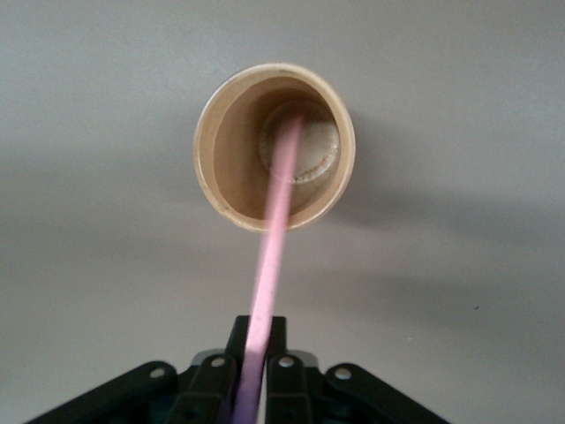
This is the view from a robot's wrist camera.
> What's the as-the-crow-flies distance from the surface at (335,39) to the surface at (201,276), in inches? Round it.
9 inches
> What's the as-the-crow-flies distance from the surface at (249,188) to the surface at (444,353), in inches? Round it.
9 inches
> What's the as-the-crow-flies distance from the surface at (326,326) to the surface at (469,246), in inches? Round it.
6 inches
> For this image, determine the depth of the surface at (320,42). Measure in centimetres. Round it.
27 centimetres
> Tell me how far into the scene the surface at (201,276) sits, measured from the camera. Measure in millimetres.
330 millimetres
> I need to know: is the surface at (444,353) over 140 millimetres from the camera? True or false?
true
